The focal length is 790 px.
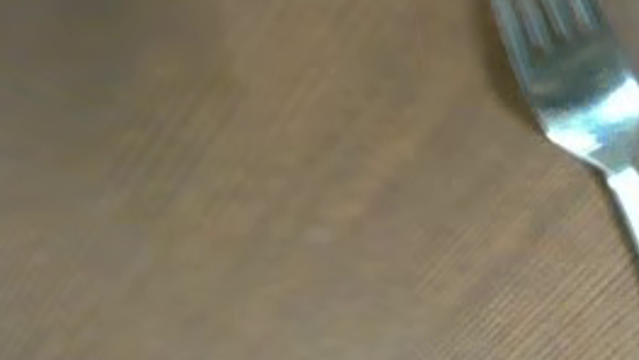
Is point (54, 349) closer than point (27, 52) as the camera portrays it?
No

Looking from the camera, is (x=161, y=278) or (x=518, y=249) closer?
(x=518, y=249)

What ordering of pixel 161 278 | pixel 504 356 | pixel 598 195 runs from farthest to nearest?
pixel 161 278, pixel 504 356, pixel 598 195

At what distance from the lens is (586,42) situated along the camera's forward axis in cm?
20.8

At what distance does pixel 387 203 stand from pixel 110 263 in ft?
0.321

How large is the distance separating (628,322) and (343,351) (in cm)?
9.1

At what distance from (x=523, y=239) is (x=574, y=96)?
46 mm

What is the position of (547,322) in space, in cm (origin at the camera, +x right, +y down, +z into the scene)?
(7.1, 4.4, 23.7)

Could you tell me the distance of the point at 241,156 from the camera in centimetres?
24.6

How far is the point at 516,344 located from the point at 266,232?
8.6 cm

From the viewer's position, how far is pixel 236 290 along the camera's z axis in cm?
26.2

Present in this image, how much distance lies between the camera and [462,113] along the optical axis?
8.80 inches

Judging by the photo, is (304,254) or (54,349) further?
(54,349)

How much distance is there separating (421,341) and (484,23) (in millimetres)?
102

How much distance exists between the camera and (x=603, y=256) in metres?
0.226

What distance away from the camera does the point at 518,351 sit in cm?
24.2

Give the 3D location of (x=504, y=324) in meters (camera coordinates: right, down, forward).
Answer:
(0.058, 0.045, 0.241)

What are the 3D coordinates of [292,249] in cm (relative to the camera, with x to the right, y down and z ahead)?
(-0.8, 2.2, 25.2)

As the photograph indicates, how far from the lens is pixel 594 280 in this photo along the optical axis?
0.750ft

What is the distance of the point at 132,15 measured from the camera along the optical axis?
242 millimetres

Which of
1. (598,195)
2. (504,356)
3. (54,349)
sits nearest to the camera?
(598,195)

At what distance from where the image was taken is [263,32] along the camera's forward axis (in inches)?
9.15

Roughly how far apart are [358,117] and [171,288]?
0.291 feet
